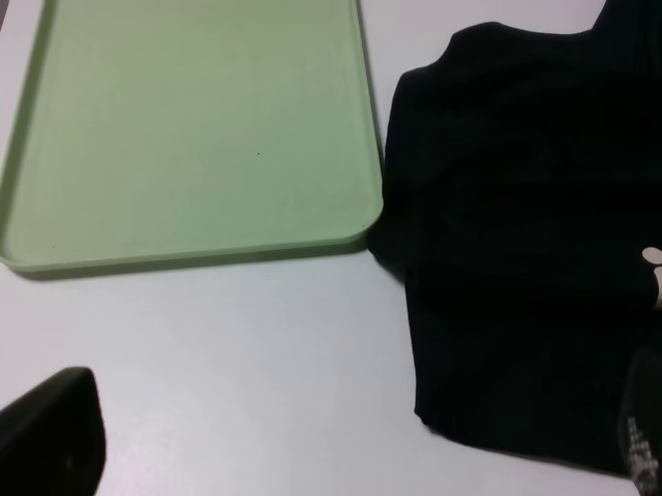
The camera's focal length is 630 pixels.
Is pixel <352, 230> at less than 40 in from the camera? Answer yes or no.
yes
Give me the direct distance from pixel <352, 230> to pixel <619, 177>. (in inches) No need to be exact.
7 in
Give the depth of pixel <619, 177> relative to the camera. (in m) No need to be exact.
0.41 m
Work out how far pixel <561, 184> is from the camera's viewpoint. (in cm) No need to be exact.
41 cm
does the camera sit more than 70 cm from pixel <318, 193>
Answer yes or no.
no
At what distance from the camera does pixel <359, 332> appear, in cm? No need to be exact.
38 cm
